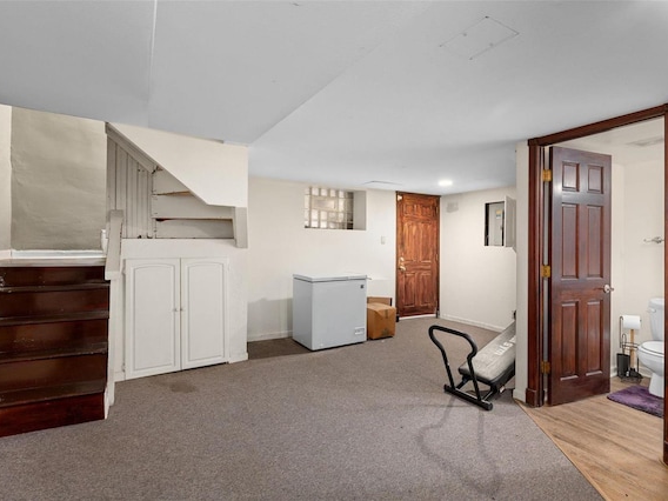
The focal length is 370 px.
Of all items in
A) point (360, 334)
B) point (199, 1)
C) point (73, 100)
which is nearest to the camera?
point (199, 1)

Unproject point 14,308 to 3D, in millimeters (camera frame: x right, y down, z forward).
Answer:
(-2447, 446, 2749)

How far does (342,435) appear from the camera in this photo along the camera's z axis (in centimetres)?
243

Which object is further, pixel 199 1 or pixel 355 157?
pixel 355 157

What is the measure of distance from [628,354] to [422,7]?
4.02 m

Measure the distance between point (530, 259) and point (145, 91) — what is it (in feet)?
10.1

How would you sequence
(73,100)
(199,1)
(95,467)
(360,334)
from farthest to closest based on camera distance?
(360,334) → (73,100) → (95,467) → (199,1)

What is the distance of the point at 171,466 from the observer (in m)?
2.06

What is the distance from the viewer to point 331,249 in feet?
18.6

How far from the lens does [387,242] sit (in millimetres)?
6199

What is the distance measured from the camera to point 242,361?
3897 mm

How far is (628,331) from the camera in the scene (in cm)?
378

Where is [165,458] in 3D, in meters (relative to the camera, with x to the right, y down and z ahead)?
(-1.00, 1.22, 2.13)

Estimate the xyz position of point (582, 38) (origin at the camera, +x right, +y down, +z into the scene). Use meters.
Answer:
(1.07, -0.91, 1.59)

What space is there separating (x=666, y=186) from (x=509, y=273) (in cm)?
331

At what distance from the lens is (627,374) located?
3622 mm

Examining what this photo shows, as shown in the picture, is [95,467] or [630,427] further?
[630,427]

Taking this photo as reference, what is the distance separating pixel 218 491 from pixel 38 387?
5.37 feet

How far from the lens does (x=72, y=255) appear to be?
4202 millimetres

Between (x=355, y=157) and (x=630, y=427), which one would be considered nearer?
(x=630, y=427)

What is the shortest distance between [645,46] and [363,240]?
14.7ft

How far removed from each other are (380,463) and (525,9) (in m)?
2.31

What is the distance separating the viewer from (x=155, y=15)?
1.46m
